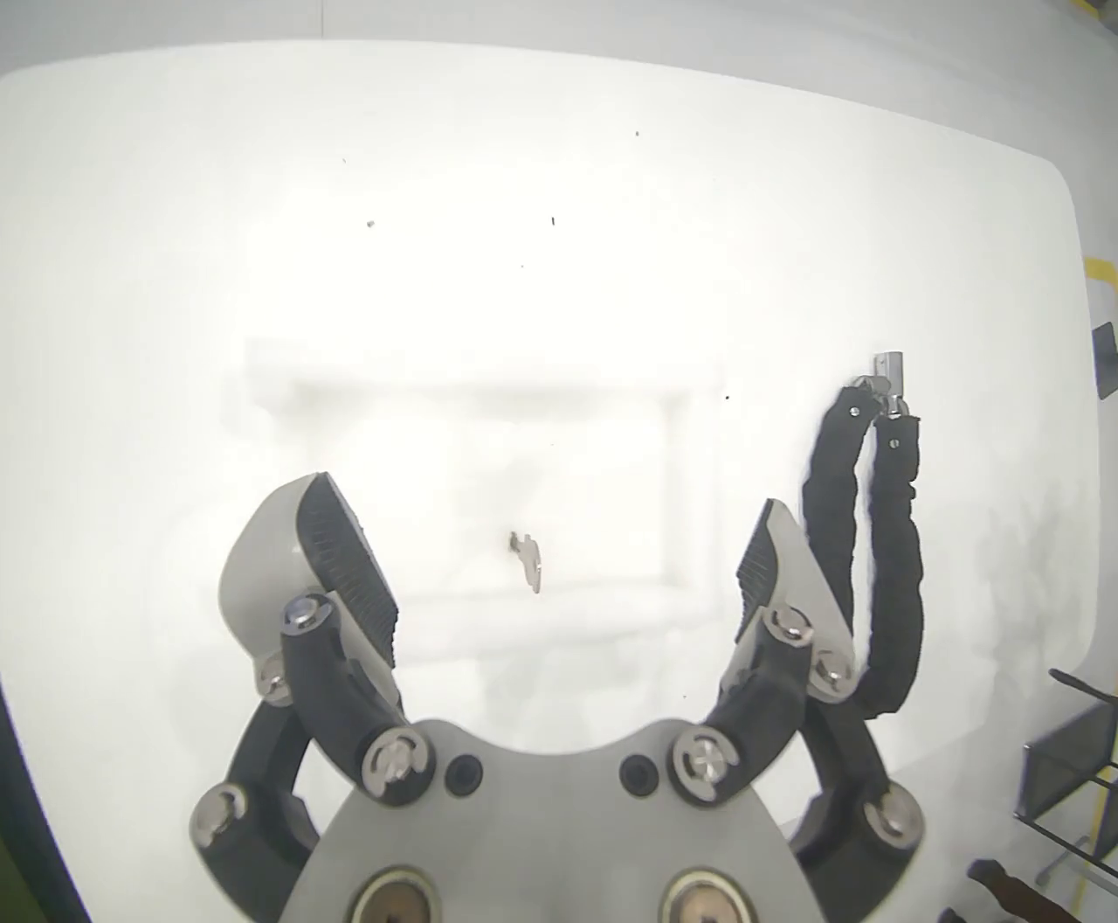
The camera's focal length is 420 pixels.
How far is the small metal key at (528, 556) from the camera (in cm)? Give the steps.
Actual span ≈ 3.3 cm
Opposite edges: (515, 531), (541, 580)
Span in pixels = √((541 − 515)² + (580 − 531)²) = 55 px
Depth = focal length × actual span / span in pixels = 420 × 3.3 / 55 = 25.2 cm
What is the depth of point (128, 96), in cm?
20.4
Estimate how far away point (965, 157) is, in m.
0.357
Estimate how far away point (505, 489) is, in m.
0.248
